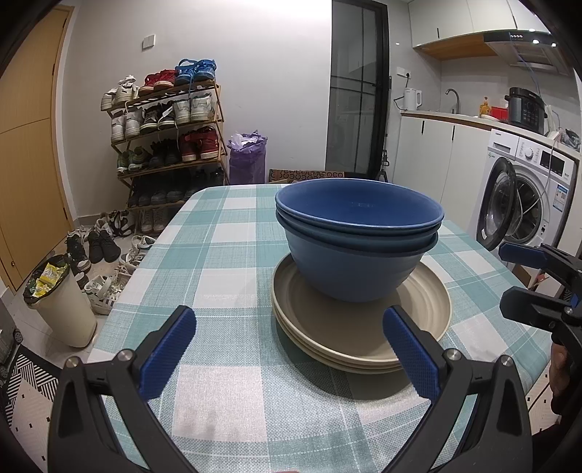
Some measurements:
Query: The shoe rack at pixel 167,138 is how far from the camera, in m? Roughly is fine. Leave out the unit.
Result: 1.07
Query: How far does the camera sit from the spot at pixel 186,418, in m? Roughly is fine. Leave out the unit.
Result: 0.12
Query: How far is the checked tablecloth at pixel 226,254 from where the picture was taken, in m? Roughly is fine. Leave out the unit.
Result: 0.33
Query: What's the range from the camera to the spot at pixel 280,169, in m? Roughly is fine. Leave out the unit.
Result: 1.37
